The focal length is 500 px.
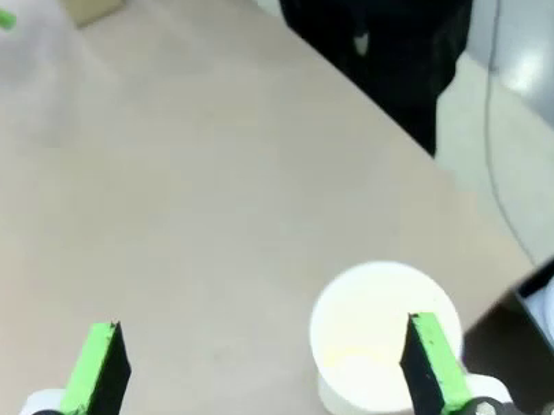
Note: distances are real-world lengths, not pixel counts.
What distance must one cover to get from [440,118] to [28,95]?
1.49m

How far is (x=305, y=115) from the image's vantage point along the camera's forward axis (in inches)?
22.63

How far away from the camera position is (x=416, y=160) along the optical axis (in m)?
0.54

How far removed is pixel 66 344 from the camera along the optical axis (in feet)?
1.45

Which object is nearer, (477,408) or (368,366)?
(477,408)

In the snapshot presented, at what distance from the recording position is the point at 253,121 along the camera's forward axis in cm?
57.3

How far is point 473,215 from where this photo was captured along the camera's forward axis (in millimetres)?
504

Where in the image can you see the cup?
[381,336]

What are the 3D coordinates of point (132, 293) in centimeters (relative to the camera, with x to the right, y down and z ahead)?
(-14.1, 8.5, 47.0)

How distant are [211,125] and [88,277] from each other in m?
0.22

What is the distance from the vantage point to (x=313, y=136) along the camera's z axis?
55.9 centimetres

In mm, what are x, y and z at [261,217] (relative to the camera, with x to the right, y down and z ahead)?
(-16, 10, 510)

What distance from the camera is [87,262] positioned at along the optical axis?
48.8 centimetres

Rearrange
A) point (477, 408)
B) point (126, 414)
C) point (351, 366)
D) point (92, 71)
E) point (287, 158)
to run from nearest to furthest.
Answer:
point (477, 408) < point (351, 366) < point (126, 414) < point (287, 158) < point (92, 71)

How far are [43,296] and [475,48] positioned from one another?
6.508 ft

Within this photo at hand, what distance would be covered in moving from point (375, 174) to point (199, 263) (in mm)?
208

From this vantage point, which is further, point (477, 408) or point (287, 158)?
point (287, 158)

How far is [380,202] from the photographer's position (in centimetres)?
51.5
